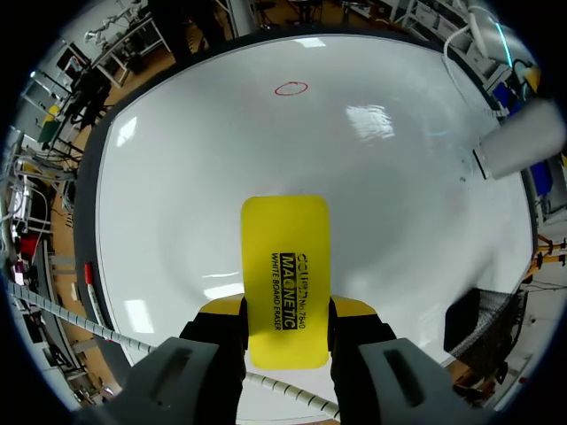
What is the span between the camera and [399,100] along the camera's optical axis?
0.187 metres

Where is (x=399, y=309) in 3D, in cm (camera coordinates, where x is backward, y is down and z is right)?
(-15.1, 9.6, 11.5)

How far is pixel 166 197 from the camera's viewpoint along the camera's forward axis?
0.186 metres

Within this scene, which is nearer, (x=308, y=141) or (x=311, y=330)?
(x=311, y=330)

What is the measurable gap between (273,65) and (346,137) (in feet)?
0.544

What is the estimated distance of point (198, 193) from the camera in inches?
7.22

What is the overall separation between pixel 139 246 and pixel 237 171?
16.0 cm

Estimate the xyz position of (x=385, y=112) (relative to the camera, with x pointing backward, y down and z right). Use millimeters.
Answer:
(-185, -132, 123)

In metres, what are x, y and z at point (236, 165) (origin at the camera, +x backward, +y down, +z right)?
(-0.185, -0.054, -0.054)

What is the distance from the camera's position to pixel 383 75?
196mm

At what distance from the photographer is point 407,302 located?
151 millimetres

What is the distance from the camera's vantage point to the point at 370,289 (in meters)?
0.157

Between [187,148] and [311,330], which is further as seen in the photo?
[187,148]

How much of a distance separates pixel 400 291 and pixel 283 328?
0.135 m

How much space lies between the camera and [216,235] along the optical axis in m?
0.175

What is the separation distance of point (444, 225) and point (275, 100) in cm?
24.9

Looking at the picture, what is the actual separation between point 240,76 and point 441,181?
12.00 inches

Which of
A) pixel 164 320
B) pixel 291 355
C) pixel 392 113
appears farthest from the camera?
pixel 392 113

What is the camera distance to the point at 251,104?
7.76 inches

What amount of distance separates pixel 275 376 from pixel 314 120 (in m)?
0.286

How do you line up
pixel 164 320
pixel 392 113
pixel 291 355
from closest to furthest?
1. pixel 291 355
2. pixel 164 320
3. pixel 392 113

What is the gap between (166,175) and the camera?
0.626 feet

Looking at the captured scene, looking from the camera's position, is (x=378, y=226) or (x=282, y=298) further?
(x=378, y=226)
